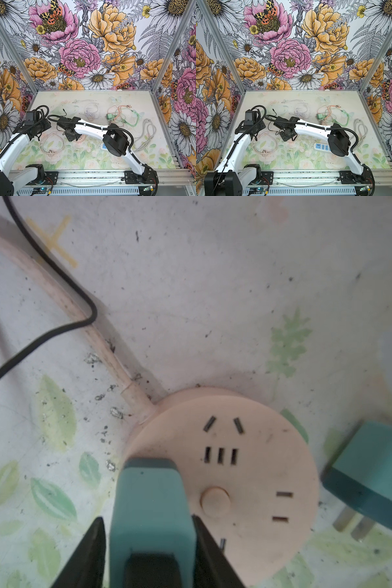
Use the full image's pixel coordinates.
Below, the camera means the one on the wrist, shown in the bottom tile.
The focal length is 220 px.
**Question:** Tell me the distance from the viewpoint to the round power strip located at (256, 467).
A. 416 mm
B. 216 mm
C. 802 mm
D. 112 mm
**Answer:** D

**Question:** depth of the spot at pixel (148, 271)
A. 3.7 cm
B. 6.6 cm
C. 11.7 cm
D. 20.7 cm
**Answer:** C

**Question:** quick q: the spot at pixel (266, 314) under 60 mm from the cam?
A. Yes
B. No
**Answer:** B

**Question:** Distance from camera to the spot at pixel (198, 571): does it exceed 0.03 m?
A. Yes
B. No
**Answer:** A

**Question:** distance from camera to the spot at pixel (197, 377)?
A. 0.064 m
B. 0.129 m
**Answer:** B

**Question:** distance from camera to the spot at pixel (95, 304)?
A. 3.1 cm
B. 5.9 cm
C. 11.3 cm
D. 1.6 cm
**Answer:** C

